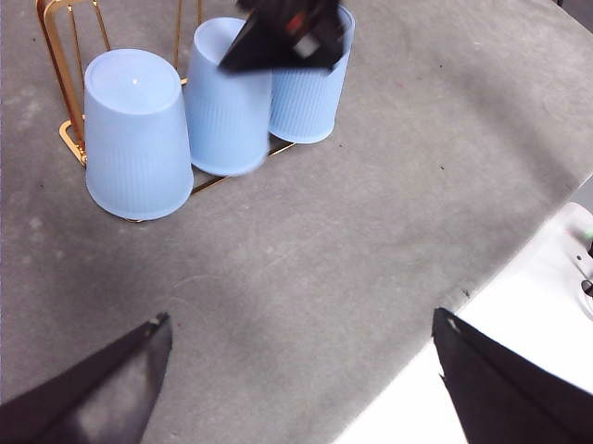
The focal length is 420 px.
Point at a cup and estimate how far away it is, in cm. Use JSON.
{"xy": [139, 161], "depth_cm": 28.1}
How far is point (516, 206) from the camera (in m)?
0.51
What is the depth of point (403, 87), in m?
0.56
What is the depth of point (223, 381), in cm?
33.4
